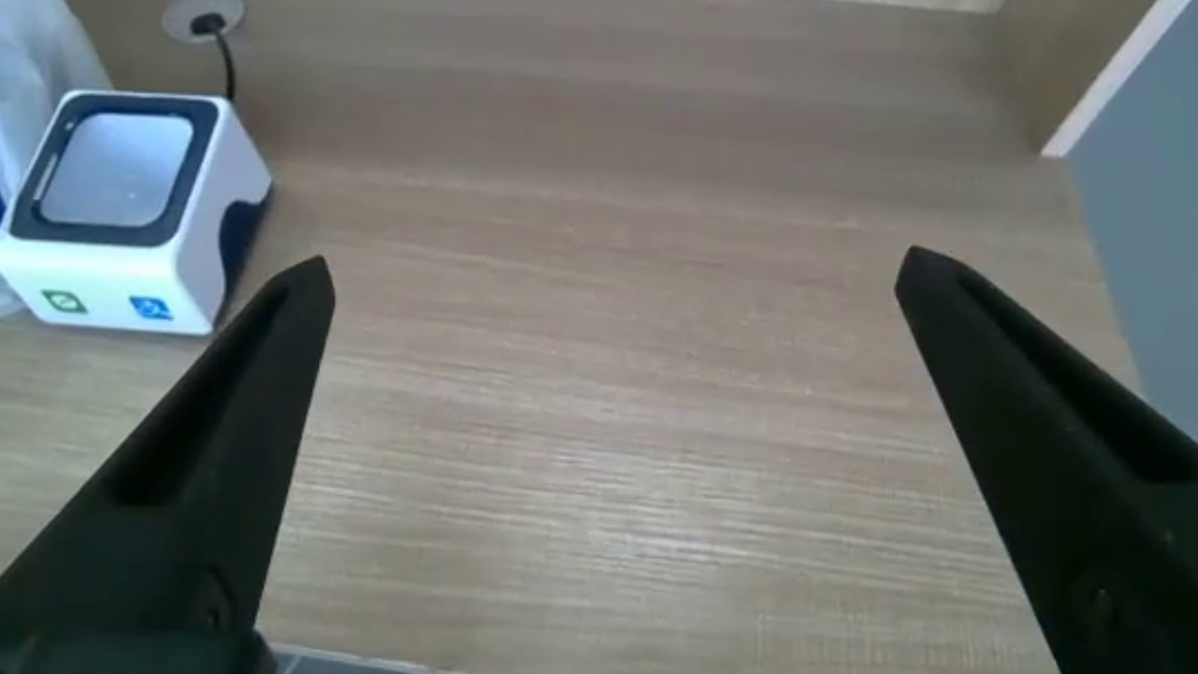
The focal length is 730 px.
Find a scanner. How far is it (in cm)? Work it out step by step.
Position in the image: (127, 205)
Edges: (123, 326), (141, 94)
Size in pixels = sqrt((141 - 123)^2 + (326 - 94)^2) = 233 px
True size: about 12.1 cm
Distance from the camera = focal length * true size / size in pixels = 730 * 12.1 / 233 = 37.9 cm
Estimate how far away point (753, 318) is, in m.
0.392
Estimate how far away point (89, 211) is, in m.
0.350
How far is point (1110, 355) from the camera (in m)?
0.385
